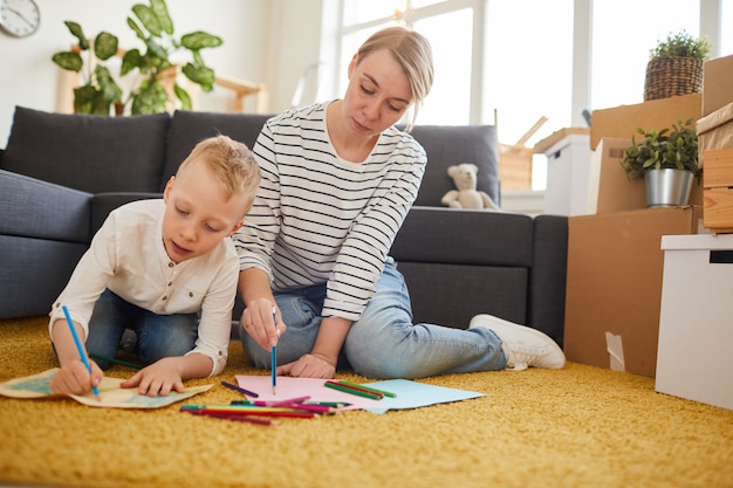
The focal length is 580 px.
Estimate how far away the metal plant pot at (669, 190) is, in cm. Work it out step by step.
Edge pixels: (644, 179), (694, 179)
True span across the line of sight ≈ 11.8 cm
Span in pixels = 694 − 644 = 50 px
Depth = focal length × true span ÷ span in pixels = 580 × 11.8 ÷ 50 = 136.9 cm
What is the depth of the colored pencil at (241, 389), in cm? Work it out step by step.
Edge pixels: (220, 382), (258, 397)
True span across the line of sight ≈ 5.9 cm
Span in pixels = √((258 − 220)² + (397 − 382)²) = 41 px
Depth = focal length × true span ÷ span in pixels = 580 × 5.9 ÷ 41 = 83.5 cm
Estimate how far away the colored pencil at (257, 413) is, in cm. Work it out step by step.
Edge pixels: (200, 411), (313, 413)
True span across the line of sight ≈ 14.0 cm
Span in pixels = √((313 − 200)² + (413 − 411)²) = 113 px
Depth = focal length × true span ÷ span in pixels = 580 × 14.0 ÷ 113 = 71.9 cm
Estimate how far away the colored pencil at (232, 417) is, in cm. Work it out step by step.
Edge pixels: (182, 409), (271, 422)
True span across the line of sight ≈ 10.9 cm
Span in pixels = √((271 − 182)² + (422 − 409)²) = 90 px
Depth = focal length × true span ÷ span in pixels = 580 × 10.9 ÷ 90 = 70.2 cm
